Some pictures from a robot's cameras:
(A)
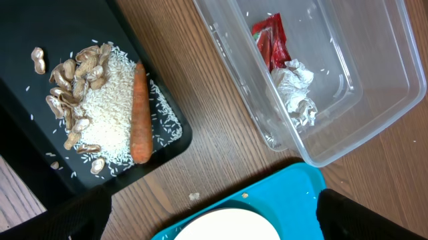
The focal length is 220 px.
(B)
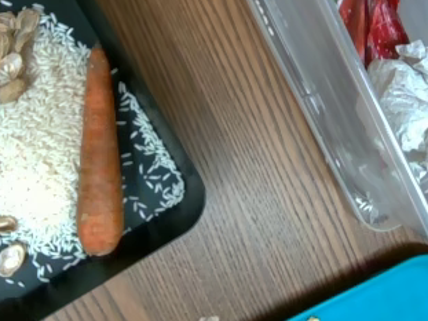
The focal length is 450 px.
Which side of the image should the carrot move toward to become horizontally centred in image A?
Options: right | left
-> right
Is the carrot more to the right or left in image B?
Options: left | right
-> left
